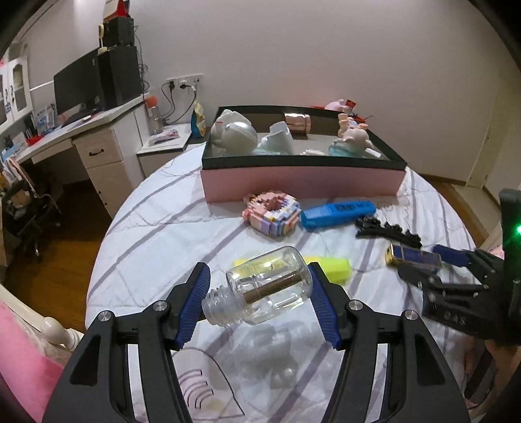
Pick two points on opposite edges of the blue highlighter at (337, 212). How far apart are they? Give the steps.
Actual size ≈ 2.4 cm
Edge pixels: (336, 202), (340, 224)
Apparent size = √((340 − 336)² + (224 − 202)²) = 22 px
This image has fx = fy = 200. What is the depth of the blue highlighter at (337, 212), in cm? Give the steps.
Depth = focal length × actual size / apparent size = 200 × 2.4 / 22 = 21.8 cm
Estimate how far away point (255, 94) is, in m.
1.129
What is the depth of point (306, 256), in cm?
16.8
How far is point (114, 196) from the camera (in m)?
0.966
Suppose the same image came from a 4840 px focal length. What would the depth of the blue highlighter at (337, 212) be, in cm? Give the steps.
Depth = focal length × actual size / apparent size = 4840 × 2.4 / 22 = 528.0 cm
